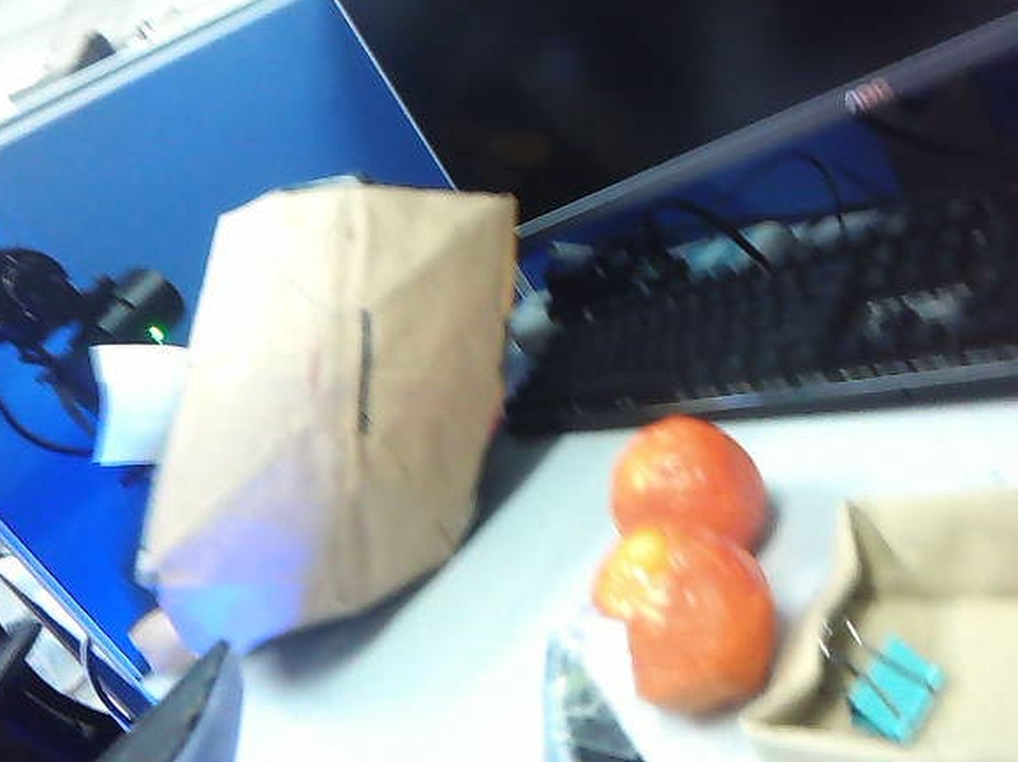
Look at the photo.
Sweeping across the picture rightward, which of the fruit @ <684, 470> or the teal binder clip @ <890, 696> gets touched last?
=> the teal binder clip
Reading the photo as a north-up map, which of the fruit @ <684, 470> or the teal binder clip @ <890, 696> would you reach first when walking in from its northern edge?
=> the fruit
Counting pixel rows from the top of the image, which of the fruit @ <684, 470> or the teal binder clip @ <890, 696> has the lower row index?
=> the fruit
